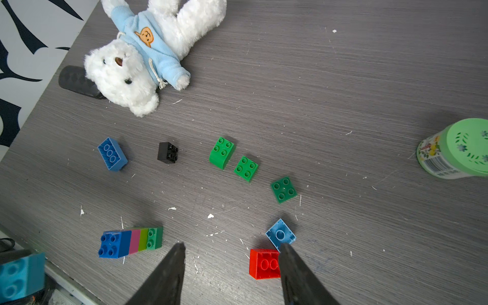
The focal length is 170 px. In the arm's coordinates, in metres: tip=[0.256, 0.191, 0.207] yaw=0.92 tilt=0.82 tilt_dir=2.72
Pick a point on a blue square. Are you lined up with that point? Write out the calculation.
Blue square: at (280, 234)
Where the gripper would land, going straight down: (263, 228)
Error right in the picture: about 0.026 m
Error up in the picture: about -0.006 m
Picture right, in the arm's axes = (cos(yaw), sin(yaw)) = (cos(0.92), sin(0.92)) = (0.606, 0.796)
Picture up, in the arm's axes = (-sin(yaw), cos(yaw)) = (-0.796, 0.606)
Move = error right * picture right + error up * picture up = 0.026 * (0.606, 0.796) + (-0.006) * (-0.796, 0.606) = (0.021, 0.017) m
Goal = tip + move = (0.256, 0.191) + (0.021, 0.017) = (0.277, 0.208) m
Distance to move = sqrt(0.021^2 + 0.017^2) = 0.027 m
Lined up (within 0.02 m)? 0.027 >= 0.02, so no
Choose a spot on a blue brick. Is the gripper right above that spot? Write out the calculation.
Blue brick: at (109, 148)
Where the gripper would land, going straight down: (263, 228)
Error right in the picture: about -0.308 m
Error up in the picture: about 0.137 m
Picture right, in the arm's axes = (cos(yaw), sin(yaw)) = (cos(0.92), sin(0.92)) = (0.606, 0.796)
Picture up, in the arm's axes = (-sin(yaw), cos(yaw)) = (-0.796, 0.606)
Move = error right * picture right + error up * picture up = -0.308 * (0.606, 0.796) + 0.137 * (-0.796, 0.606) = (-0.296, -0.162) m
Goal = tip + move = (0.256, 0.191) + (-0.296, -0.162) = (-0.040, 0.029) m
Distance to move = sqrt((-0.296)^2 + (-0.162)^2) = 0.337 m
Lined up (within 0.02 m)? 0.337 >= 0.02, so no
